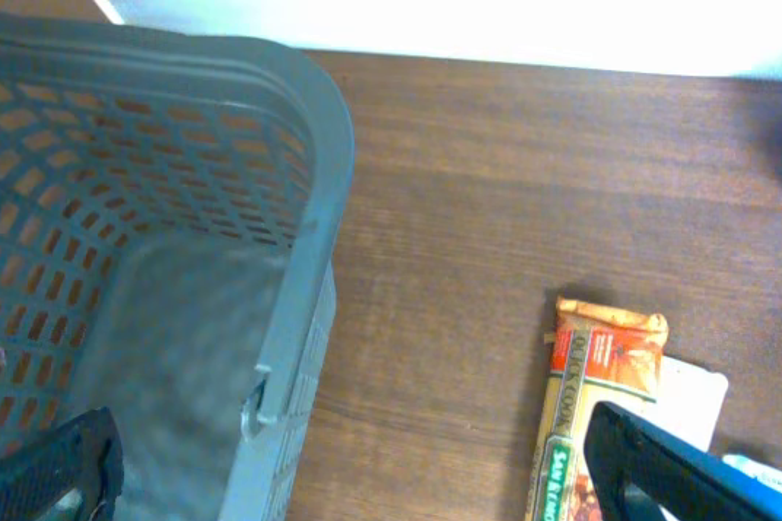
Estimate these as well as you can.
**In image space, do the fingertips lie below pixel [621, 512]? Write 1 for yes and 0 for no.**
0.

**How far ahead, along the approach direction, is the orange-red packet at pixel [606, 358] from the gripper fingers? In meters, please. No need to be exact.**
Estimated 0.25 m.

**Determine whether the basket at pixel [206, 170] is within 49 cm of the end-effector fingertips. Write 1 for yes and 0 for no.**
1

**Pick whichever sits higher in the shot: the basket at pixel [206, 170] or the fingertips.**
The basket at pixel [206, 170] is higher in the shot.

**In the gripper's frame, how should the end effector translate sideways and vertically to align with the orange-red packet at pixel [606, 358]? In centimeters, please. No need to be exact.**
You'd move 21 cm right and 17 cm down.

